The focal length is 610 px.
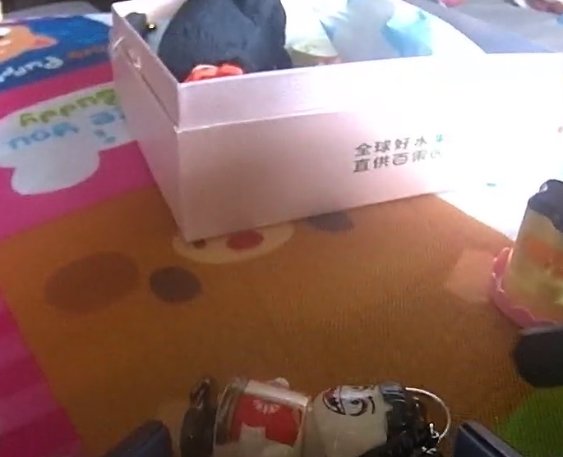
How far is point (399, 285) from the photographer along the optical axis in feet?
0.748

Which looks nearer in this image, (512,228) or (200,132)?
(200,132)

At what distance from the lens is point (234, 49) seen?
0.340 meters

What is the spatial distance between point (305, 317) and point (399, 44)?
168mm

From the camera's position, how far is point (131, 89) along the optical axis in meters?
0.323

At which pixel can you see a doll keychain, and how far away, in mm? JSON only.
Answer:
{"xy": [316, 436], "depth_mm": 134}

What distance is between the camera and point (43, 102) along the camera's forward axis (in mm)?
401

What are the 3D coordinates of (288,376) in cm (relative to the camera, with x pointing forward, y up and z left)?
(18.9, -4.6, -0.2)

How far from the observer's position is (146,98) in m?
0.278

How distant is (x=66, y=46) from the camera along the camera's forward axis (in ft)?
1.602

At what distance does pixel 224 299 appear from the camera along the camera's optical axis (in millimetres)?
221

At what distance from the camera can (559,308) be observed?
0.195 metres

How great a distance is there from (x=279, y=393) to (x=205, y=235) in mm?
121

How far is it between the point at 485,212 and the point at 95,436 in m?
0.199

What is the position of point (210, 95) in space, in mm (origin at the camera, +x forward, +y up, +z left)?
(225, 50, 26)

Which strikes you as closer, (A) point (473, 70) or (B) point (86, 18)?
(A) point (473, 70)

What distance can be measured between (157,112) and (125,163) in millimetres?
70
